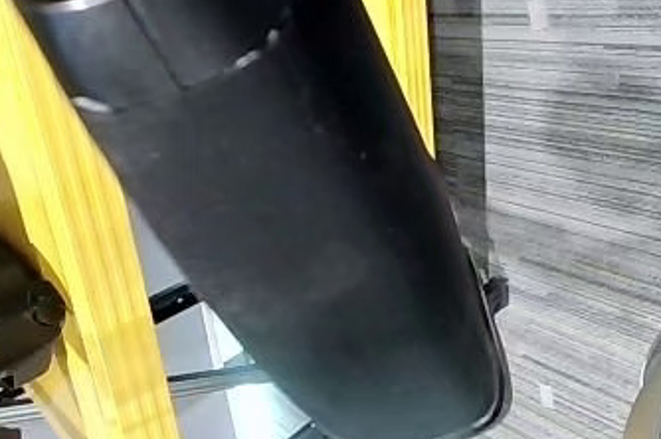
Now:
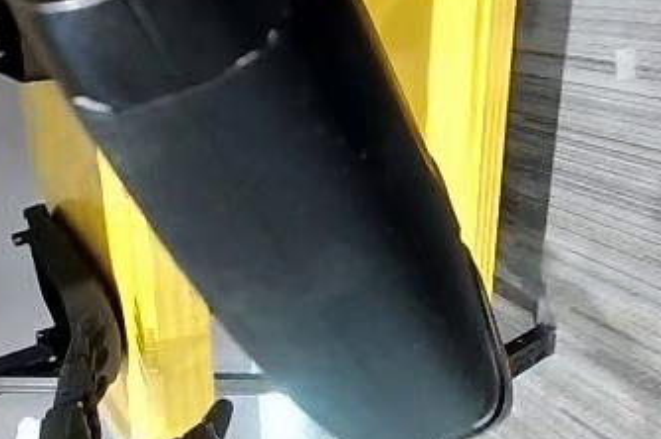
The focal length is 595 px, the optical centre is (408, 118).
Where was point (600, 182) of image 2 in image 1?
[530, 133]
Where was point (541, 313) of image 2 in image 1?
[491, 267]
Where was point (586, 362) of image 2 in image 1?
[540, 307]
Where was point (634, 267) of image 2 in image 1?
[571, 209]
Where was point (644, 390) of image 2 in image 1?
[595, 323]
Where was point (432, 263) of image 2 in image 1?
on the gripper
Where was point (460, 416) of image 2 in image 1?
on the gripper
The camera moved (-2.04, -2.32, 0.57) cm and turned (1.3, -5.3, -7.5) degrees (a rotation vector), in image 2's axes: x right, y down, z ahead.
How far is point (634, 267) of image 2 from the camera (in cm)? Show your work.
Match in image 1: (571, 209)
Lens distortion: small
Without the rotation = (571, 209) rotated by (-1.3, 5.3, 7.5) degrees = (618, 251)
Shift in x = 618 - 634 = -16 px
Pixels from centre = 618 - 408 = 210 px
Depth = (focal length × move right - pixels from centre × move ahead) / shift = (595 × (-2.04) - 210 × 0.57) / (-16) = (-1213.8 - 119.7) / (-16) = -1333.5 / (-16) = 83.3 cm
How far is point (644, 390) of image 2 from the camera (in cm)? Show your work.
Match in image 1: (595, 323)
Lens distortion: small
Without the rotation = (595, 323) rotated by (-1.3, 5.3, 7.5) degrees = (628, 372)
Shift in y = 372 - 390 = -18 px
Pixels from centre = 372 - 118 = 254 px
Depth = (focal length × move down - pixels from centre × move ahead) / shift = (595 × (-2.32) - 254 × 0.57) / (-18) = (-1380.4 - 144.78) / (-18) = -1525.18 / (-18) = 84.7 cm
